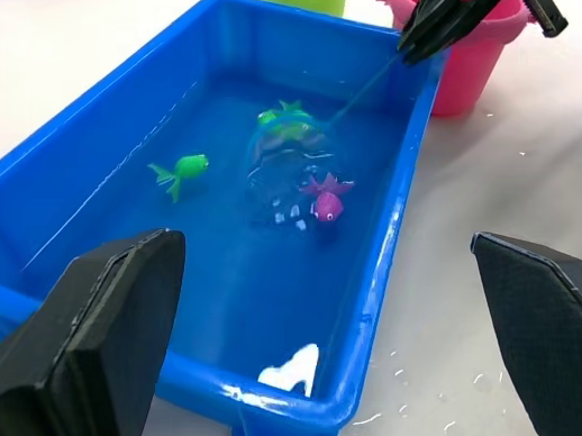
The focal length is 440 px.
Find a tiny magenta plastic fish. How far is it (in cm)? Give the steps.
Pixel: (325, 197)
Edge pixels: (303, 187), (342, 204)
Apparent size = √((342 - 303)² + (204 - 187)²) = 43 px
Physical size ≈ 2.9 cm
Distance = focal length · physical size / apparent size = 440 · 2.9 / 43 = 29.7 cm
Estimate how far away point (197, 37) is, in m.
0.334
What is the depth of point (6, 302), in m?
0.172
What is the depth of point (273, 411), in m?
0.150
